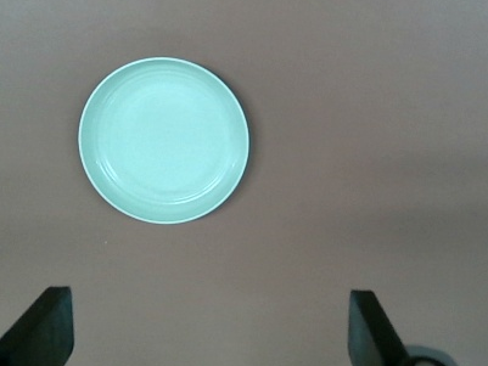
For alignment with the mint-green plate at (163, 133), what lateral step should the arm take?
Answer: Something like 0.085 m to the left.
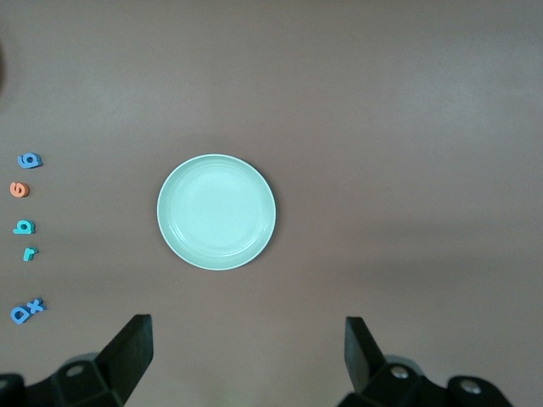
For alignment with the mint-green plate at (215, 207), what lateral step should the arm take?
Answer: Something like 0.085 m to the left.
